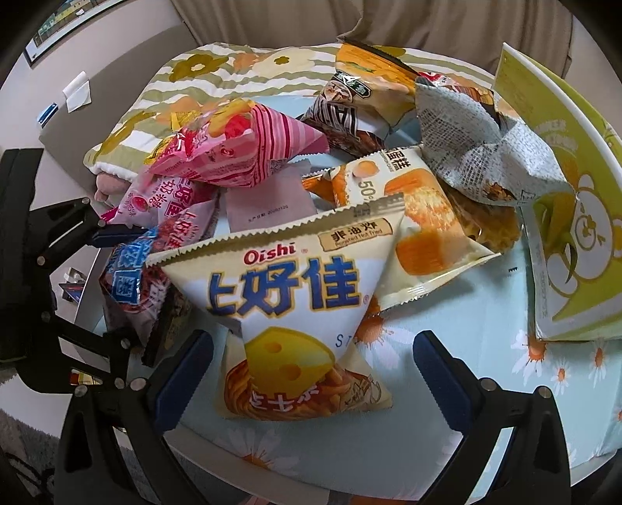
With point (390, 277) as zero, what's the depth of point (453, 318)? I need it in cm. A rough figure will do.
3 cm

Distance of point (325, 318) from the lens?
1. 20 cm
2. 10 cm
2

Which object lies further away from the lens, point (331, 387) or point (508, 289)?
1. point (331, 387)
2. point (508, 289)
2

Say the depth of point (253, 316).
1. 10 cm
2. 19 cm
1

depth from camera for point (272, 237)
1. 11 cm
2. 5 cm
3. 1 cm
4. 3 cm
1

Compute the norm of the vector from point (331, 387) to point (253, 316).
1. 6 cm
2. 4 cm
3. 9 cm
1

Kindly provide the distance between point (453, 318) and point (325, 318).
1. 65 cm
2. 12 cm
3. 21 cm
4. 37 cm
2

